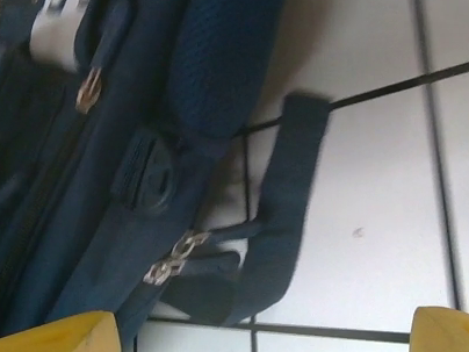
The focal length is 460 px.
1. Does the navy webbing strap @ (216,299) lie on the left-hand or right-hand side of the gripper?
left
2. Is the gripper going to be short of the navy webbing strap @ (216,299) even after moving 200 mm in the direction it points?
no
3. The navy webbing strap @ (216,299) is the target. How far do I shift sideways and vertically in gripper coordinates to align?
20 mm left; 80 mm down
